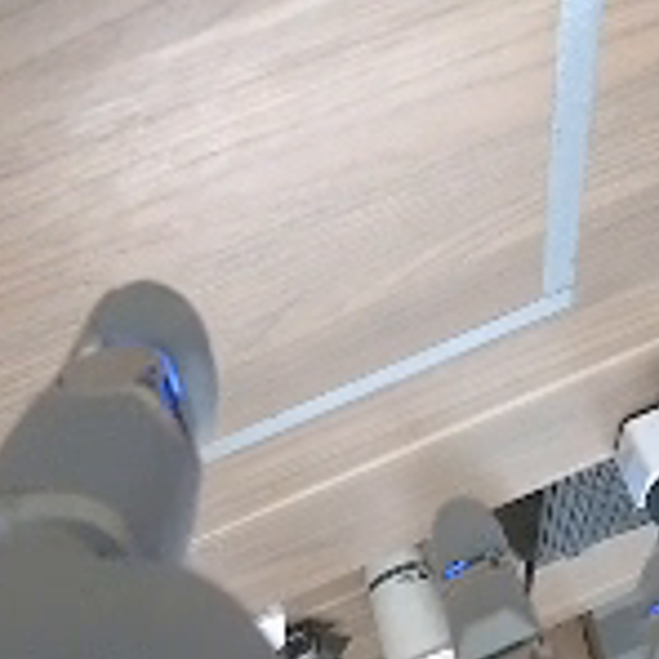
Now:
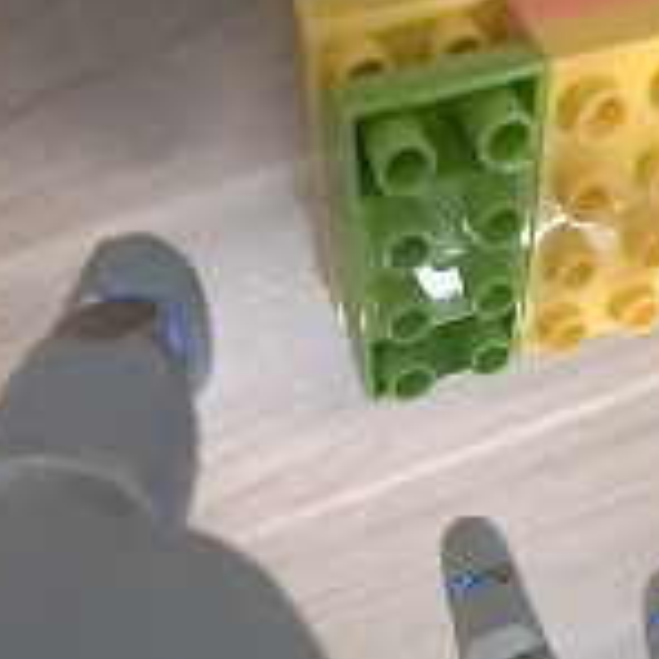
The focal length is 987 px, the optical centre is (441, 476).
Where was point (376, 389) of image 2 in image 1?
out of view
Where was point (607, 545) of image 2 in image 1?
[486, 127]
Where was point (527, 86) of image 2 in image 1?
out of view
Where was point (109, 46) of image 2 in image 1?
out of view
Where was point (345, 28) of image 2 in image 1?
out of view
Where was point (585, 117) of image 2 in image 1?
out of view
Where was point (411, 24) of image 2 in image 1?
out of view
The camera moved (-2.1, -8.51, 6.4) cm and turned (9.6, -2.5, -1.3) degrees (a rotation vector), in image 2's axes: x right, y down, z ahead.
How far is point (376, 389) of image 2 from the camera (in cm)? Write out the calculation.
Same point in image 1: out of view, so can't triangulate
Depth ≈ 19.0 cm
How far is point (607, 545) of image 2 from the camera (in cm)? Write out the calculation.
Same point in image 1: (486, 127)
Lens distortion: small, but non-square pixels can throw off triangulation
Depth ≈ 35.7 cm
